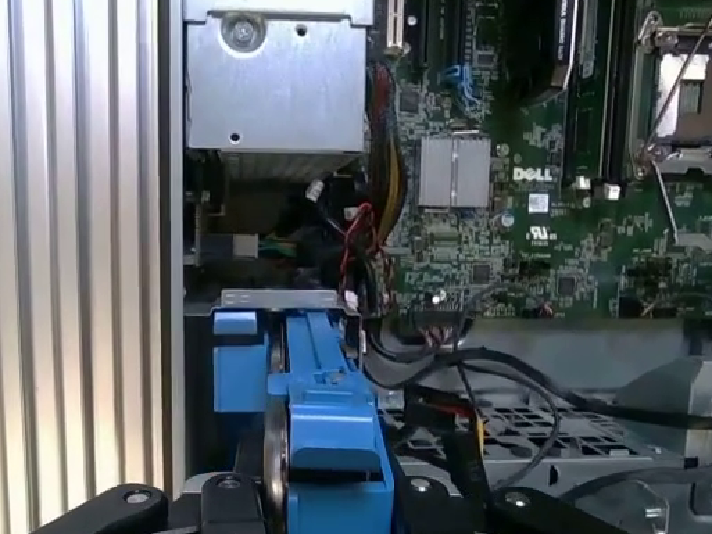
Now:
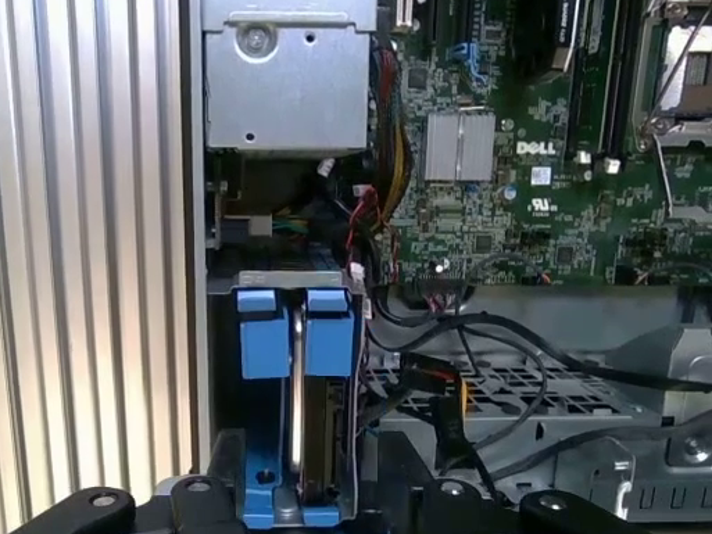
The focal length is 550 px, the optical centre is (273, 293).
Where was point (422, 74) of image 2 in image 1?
[414, 97]
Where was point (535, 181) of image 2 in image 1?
[532, 208]
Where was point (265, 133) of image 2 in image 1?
[252, 134]
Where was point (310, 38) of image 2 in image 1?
[301, 31]
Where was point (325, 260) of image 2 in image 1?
[316, 283]
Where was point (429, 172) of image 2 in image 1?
[423, 198]
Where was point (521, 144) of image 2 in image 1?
[517, 170]
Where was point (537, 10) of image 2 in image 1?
[532, 29]
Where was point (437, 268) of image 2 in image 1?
[434, 299]
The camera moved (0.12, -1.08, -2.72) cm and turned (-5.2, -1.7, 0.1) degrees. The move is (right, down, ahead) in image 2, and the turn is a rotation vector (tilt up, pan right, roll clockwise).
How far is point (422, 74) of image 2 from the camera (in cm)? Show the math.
Match in image 1: (414, 97)
Lens distortion: small
Without the rotation = (414, 97) rotated by (5.2, 1.7, -0.1) degrees = (437, 36)
Parallax in y = 36 - 74 = -38 px
Pixels from centre = 36 - 293 = -257 px
Depth = (focal length * move down - pixels from centre * move ahead) / parallax = (550 * (-1.08) - (-257) * (-2.72)) / (-38) = (-594 - 699.04) / (-38) = -1293.04 / (-38) = 34.0 cm
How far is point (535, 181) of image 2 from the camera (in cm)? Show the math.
Match in image 1: (532, 208)
Lens distortion: small
Without the rotation = (532, 208) rotated by (5.2, 1.7, -0.1) degrees = (557, 154)
Parallax in y = 154 - 181 = -27 px
Pixels from centre = 154 - 293 = -139 px
Depth = (focal length * move down - pixels from centre * move ahead) / parallax = (550 * (-1.08) - (-139) * (-2.72)) / (-27) = (-594 - 378.08) / (-27) = -972.08 / (-27) = 36.0 cm
